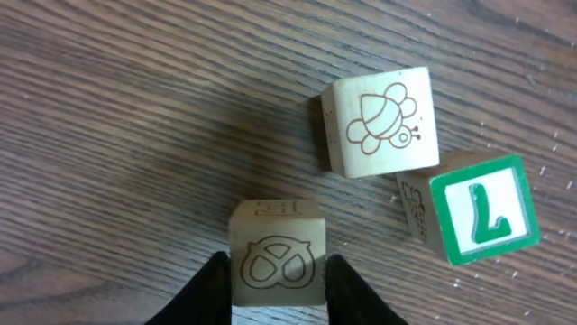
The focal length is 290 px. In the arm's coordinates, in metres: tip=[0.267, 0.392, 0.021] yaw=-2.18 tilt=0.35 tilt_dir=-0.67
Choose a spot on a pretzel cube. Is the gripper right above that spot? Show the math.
Pretzel cube: at (277, 260)
Where the gripper would land: (285, 268)
Offset right in the picture ≈ -0.003 m
Offset up in the picture ≈ 0.006 m
Picture right, in the arm's axes = (cos(yaw), sin(yaw)) = (cos(-2.18), sin(-2.18)) = (-0.572, -0.820)
Picture up, in the arm's axes = (-sin(yaw), cos(yaw)) = (0.820, -0.572)
Move = offset right × picture right + offset up × picture up = -0.003 × (-0.572, -0.820) + 0.006 × (0.820, -0.572) = (0.007, -0.001) m
Goal = tip + move = (0.267, 0.392) + (0.007, -0.001) = (0.274, 0.391) m
Length of the move = √(0.007² + (-0.001)²) = 0.007 m
Lined up (within 0.02 m)? 0.007 < 0.02, so yes
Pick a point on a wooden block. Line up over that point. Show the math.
Wooden block: at (410, 155)
Where the gripper would land: (285, 268)
Offset right in the picture ≈ 0.037 m
Offset up in the picture ≈ 0.037 m
Picture right, in the arm's axes = (cos(yaw), sin(yaw)) = (cos(-2.18), sin(-2.18)) = (-0.572, -0.820)
Picture up, in the arm's axes = (-sin(yaw), cos(yaw)) = (0.820, -0.572)
Move = offset right × picture right + offset up × picture up = 0.037 × (-0.572, -0.820) + 0.037 × (0.820, -0.572) = (0.009, -0.052) m
Goal = tip + move = (0.267, 0.392) + (0.009, -0.052) = (0.276, 0.340) m
Length of the move = √(0.009² + (-0.052)²) = 0.053 m
Already lined up (within 0.02 m)? 0.053 ≥ 0.02, so no
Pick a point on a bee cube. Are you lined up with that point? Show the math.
Bee cube: at (380, 122)
Where the gripper would land: (285, 268)
Offset right in the picture ≈ 0.028 m
Offset up in the picture ≈ 0.047 m
Picture right, in the arm's axes = (cos(yaw), sin(yaw)) = (cos(-2.18), sin(-2.18)) = (-0.572, -0.820)
Picture up, in the arm's axes = (-sin(yaw), cos(yaw)) = (0.820, -0.572)
Move = offset right × picture right + offset up × picture up = 0.028 × (-0.572, -0.820) + 0.047 × (0.820, -0.572) = (0.023, -0.050) m
Goal = tip + move = (0.267, 0.392) + (0.023, -0.050) = (0.290, 0.342) m
Length of the move = √(0.023² + (-0.050)²) = 0.055 m
Lined up (within 0.02 m)? 0.055 ≥ 0.02, so no
